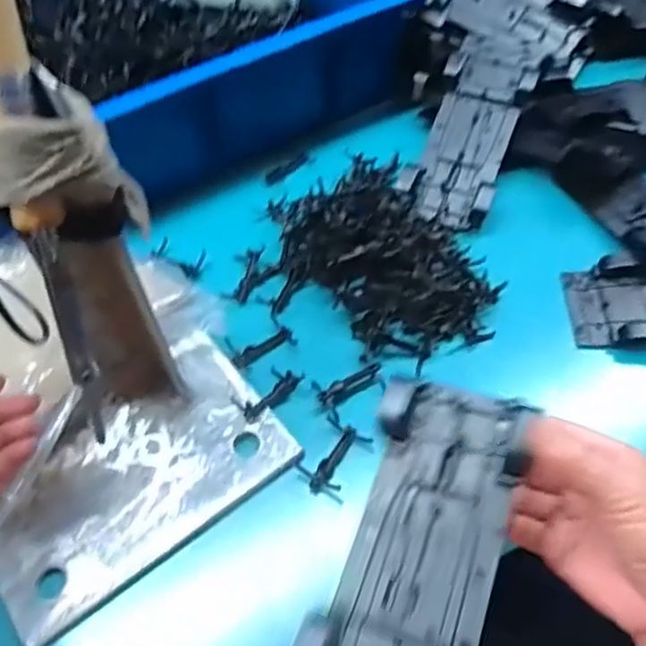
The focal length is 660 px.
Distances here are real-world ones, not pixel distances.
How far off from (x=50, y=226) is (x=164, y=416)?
192 mm

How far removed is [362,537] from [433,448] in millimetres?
59

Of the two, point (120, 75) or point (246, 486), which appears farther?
point (120, 75)

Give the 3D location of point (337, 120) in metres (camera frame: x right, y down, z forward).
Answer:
(0.014, -0.197, 0.637)

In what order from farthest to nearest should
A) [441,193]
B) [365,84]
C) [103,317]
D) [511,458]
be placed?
1. [365,84]
2. [441,193]
3. [103,317]
4. [511,458]

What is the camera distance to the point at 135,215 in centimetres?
32.6

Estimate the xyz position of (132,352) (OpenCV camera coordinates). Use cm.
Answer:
(-13.0, 2.0, 44.8)

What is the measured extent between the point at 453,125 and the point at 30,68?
395 millimetres

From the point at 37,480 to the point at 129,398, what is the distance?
0.260 ft

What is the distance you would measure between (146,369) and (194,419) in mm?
49

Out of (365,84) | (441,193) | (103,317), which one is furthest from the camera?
(365,84)

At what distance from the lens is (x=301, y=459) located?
439 mm

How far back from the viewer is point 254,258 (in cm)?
53.9

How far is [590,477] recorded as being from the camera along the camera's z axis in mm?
307

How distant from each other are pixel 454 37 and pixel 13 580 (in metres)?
0.599

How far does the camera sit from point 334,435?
449 millimetres

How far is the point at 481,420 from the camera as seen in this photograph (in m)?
0.350

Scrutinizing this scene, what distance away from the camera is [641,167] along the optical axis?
1.841 feet

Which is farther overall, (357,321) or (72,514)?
(357,321)

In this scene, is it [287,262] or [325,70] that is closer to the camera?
[287,262]

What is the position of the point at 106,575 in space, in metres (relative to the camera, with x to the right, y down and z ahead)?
(-0.130, 0.152, 0.394)

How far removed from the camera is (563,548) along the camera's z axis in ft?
1.137

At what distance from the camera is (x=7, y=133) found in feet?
0.902
